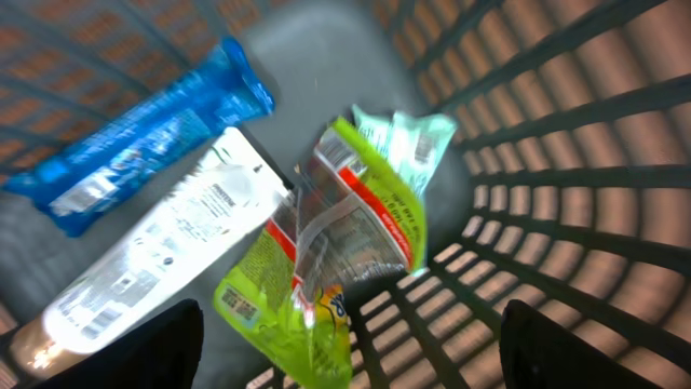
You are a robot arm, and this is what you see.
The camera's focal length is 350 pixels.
| the teal packet at pixel (408, 138) depth along approach from the fingertips | 190 millimetres |
| the blue packet at pixel (82, 182) side relative to gripper (left/right) | Left |
| sideways offset of the teal packet at pixel (408, 138) from fingertips | Right: 48 millimetres |
| axial distance tip to the blue packet at pixel (82, 182) | 156 millimetres |
